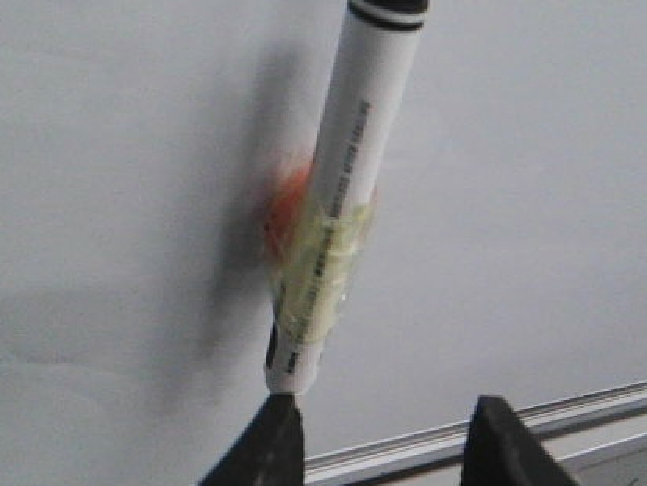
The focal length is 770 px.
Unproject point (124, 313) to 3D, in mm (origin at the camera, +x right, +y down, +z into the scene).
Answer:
(-49, 18, 199)

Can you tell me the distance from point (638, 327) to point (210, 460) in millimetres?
198

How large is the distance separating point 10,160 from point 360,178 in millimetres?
69

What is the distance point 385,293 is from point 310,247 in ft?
0.221

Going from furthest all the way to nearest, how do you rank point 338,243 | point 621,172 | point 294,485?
point 621,172 > point 338,243 > point 294,485

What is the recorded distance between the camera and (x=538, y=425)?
367 mm

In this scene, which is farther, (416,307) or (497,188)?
(416,307)

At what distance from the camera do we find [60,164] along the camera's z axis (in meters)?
0.160

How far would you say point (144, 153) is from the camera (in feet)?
0.547

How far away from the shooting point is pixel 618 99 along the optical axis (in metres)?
0.219

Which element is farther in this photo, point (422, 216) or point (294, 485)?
point (422, 216)

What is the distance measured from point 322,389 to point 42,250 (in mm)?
120

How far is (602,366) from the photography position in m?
0.355

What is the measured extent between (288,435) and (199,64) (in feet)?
0.282

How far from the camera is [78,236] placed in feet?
0.574

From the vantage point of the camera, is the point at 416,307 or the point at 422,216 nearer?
the point at 422,216

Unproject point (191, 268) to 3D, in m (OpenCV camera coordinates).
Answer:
(-0.033, 0.006, 0.197)

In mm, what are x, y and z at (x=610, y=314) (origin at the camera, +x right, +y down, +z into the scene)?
(121, 31, 319)

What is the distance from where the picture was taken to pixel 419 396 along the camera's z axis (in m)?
0.298

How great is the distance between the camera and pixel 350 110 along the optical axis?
0.156m

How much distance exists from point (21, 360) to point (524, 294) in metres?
0.167

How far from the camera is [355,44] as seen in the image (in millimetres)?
148

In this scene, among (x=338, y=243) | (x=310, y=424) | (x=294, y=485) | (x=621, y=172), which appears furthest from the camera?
(x=310, y=424)
